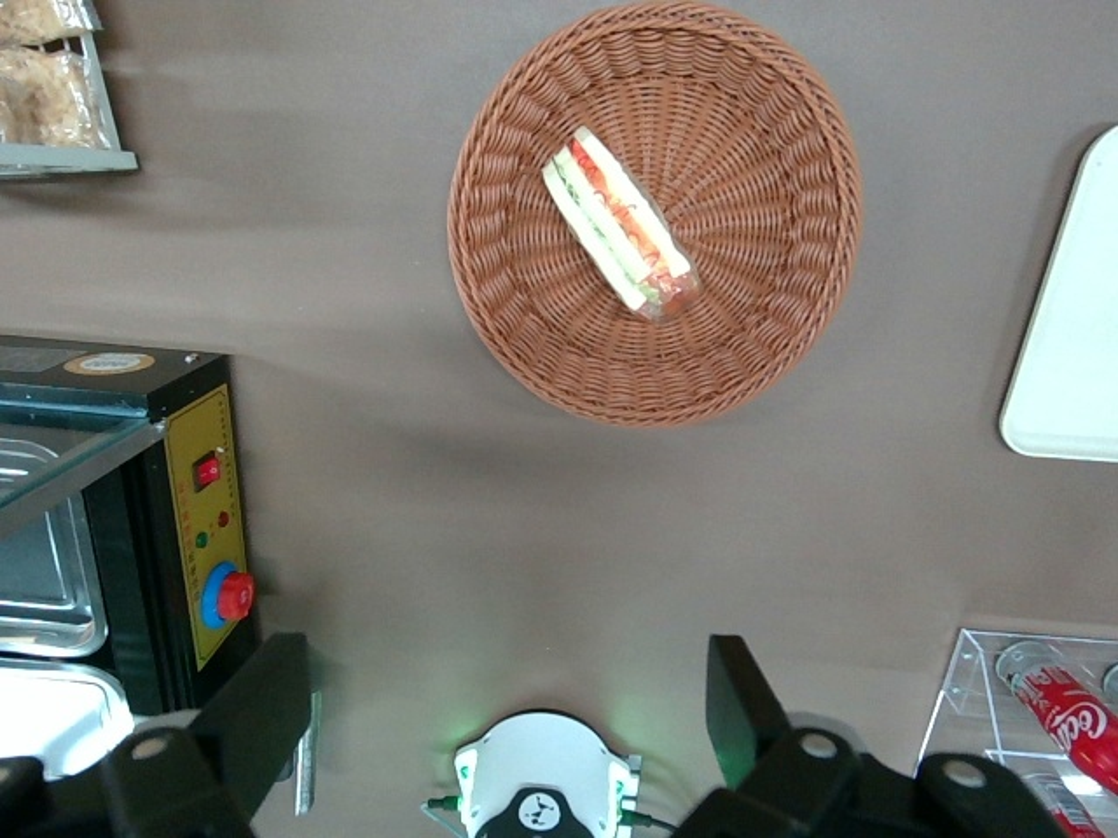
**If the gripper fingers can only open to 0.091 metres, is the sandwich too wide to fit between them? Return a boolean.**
false

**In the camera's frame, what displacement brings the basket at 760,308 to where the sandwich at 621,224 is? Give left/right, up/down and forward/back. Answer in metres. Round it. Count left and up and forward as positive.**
0.12, 0.04, -0.08

